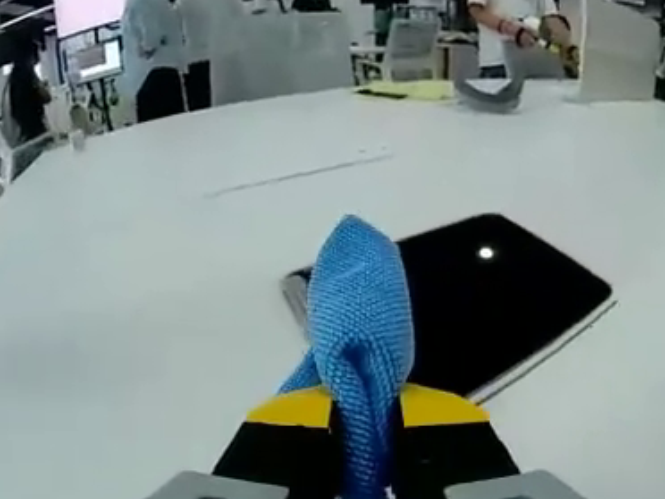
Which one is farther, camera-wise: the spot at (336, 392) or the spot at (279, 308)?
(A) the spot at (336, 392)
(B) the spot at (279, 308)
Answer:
B
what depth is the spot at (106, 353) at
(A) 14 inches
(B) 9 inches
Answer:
B
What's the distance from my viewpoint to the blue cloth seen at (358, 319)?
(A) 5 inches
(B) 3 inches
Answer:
A
